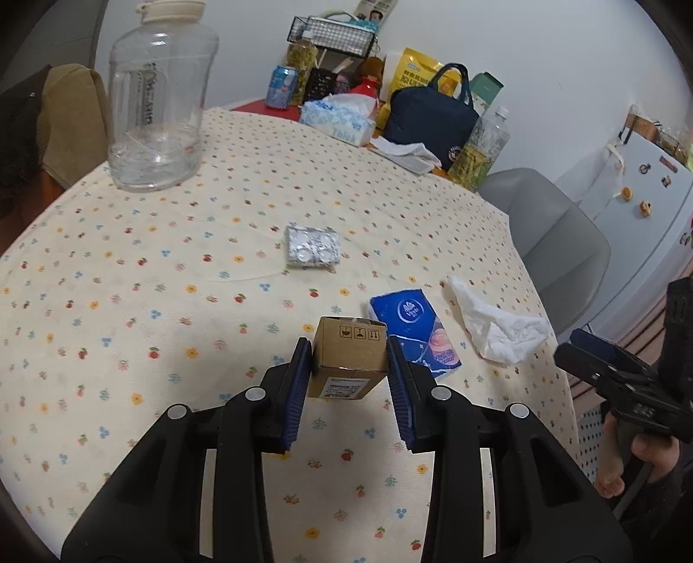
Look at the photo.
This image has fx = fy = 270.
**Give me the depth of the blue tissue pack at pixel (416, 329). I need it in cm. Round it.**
About 18 centimeters

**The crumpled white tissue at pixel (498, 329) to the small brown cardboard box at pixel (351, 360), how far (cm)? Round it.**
About 16 centimeters

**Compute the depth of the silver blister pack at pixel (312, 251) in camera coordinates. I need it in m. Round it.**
About 0.20 meters

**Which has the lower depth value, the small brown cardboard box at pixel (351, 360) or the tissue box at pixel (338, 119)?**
The small brown cardboard box

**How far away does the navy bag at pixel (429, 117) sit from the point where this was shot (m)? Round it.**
About 0.54 meters

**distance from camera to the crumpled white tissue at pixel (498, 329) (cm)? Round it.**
About 20 centimeters

